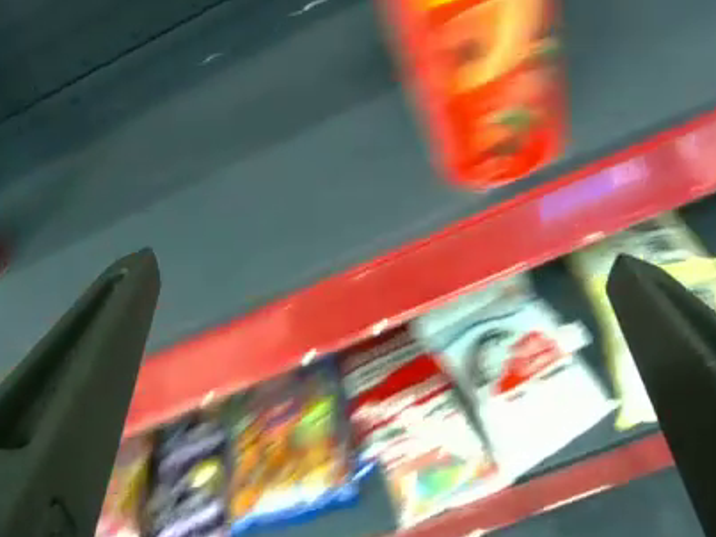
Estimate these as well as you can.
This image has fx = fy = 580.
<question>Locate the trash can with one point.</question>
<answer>I can't spot any trash can.</answer>
